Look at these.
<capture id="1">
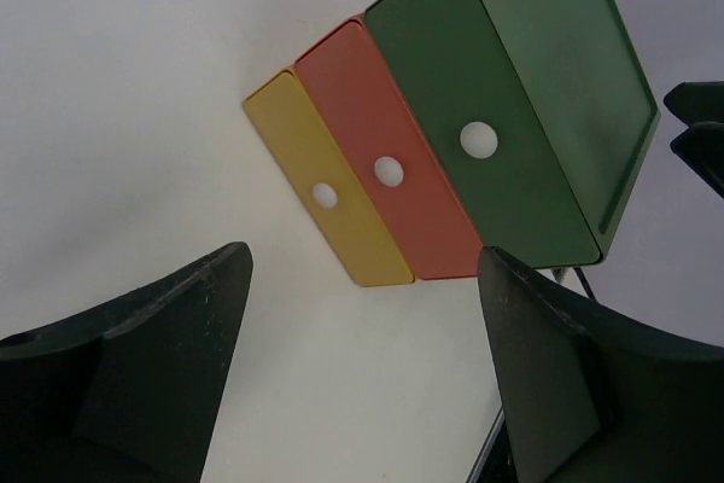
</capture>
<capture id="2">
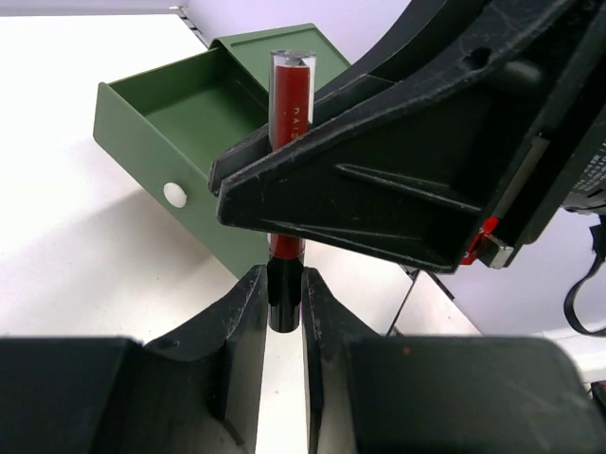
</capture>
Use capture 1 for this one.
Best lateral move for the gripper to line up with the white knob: right.
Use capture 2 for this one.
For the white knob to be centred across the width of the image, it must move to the right.
